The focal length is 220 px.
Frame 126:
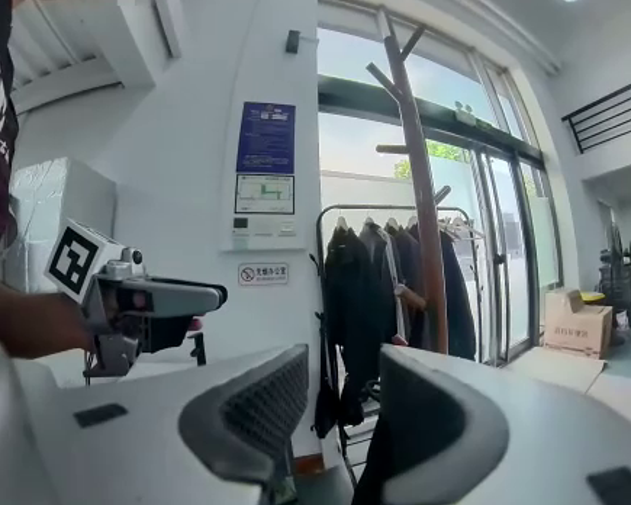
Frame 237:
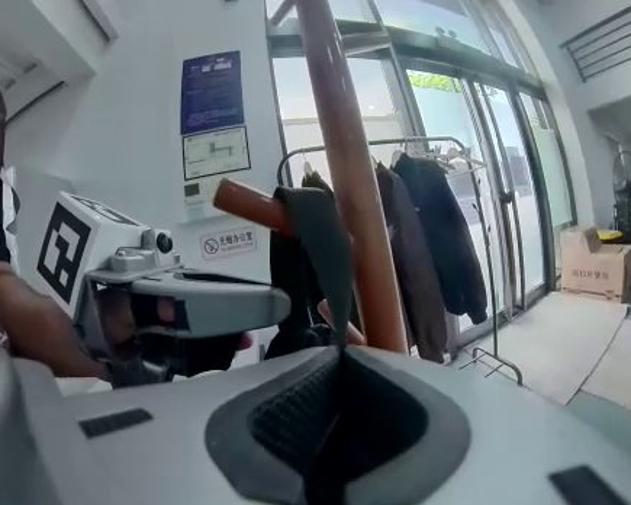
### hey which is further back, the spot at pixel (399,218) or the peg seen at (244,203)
It's the spot at pixel (399,218).

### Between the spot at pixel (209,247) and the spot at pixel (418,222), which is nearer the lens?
The spot at pixel (418,222), by the look of it.

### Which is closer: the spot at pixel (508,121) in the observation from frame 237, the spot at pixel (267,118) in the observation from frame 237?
the spot at pixel (267,118) in the observation from frame 237

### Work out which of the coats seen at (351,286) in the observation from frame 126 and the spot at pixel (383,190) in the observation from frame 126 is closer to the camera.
The coats seen at (351,286) in the observation from frame 126 sits closer.

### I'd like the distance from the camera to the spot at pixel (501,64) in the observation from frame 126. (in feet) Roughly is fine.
Approximately 7 ft.

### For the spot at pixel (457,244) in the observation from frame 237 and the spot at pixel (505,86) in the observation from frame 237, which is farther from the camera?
Farther: the spot at pixel (505,86) in the observation from frame 237

